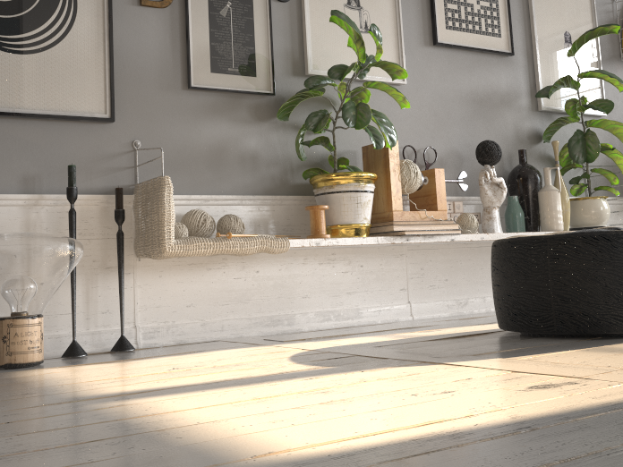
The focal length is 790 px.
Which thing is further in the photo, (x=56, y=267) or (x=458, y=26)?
(x=458, y=26)

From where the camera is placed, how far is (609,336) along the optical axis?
255cm

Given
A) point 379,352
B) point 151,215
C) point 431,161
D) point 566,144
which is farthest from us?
point 566,144

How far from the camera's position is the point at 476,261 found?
4.13 metres

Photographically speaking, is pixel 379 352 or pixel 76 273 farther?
pixel 76 273

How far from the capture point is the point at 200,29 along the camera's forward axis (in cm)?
334

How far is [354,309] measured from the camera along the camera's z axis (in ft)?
12.1

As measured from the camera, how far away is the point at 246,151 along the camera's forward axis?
11.3 ft

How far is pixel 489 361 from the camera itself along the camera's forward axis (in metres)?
2.09

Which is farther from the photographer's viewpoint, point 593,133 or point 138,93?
point 593,133

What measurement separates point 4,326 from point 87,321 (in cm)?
48

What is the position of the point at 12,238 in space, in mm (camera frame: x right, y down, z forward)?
(-933, 14, 2489)

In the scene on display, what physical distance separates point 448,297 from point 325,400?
2.45m

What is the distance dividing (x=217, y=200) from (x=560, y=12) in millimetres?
2555

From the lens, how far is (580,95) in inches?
183

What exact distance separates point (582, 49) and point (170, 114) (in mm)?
2708

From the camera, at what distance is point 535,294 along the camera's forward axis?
2.60 metres

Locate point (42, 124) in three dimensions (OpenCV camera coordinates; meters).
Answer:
(-1.02, -0.41, 2.98)

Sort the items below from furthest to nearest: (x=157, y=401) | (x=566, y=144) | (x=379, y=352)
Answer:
(x=566, y=144)
(x=379, y=352)
(x=157, y=401)

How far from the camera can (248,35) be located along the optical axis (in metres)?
3.46

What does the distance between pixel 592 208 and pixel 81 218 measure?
2667 millimetres

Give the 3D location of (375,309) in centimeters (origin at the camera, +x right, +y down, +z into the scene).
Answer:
(30, 35, 374)

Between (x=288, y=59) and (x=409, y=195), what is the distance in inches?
34.6
